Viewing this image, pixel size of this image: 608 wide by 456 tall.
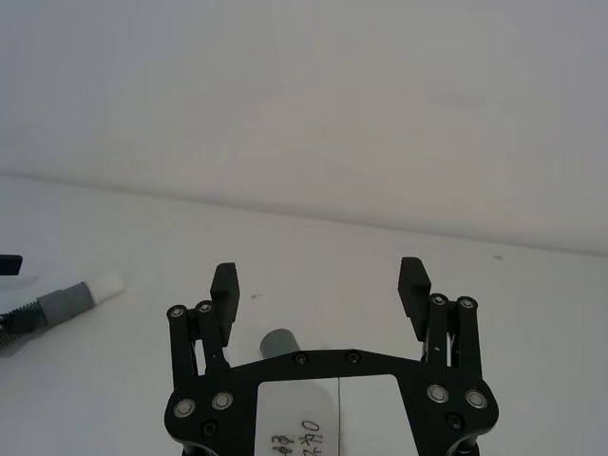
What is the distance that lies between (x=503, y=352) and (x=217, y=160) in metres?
0.37

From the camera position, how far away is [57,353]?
281 millimetres

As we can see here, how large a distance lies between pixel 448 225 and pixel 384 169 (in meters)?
0.10

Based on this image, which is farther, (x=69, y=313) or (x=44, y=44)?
(x=44, y=44)

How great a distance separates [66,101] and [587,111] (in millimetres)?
595

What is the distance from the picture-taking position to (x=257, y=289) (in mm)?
349

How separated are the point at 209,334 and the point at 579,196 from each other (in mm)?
408

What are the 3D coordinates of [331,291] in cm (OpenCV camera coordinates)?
(2.4, 5.9, 35.0)

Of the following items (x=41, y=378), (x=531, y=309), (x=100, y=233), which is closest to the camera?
(x=41, y=378)

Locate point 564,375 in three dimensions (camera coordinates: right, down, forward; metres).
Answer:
(0.193, 0.110, 0.275)

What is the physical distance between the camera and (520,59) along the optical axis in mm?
335

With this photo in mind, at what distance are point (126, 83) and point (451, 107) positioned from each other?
0.38 meters

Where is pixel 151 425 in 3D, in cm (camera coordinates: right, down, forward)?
(-10.0, 12.8, 23.9)

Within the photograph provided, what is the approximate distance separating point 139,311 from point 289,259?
0.488ft

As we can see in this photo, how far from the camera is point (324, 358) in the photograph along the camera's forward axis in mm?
117

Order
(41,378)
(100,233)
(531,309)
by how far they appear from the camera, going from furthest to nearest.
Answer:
(100,233) → (531,309) → (41,378)

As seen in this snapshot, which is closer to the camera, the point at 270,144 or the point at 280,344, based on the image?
the point at 280,344

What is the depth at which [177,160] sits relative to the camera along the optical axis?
49.0 centimetres

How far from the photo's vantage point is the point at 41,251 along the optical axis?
0.38m

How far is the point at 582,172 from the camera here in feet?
1.22

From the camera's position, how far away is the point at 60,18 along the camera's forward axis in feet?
1.39

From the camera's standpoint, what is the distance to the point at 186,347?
133mm
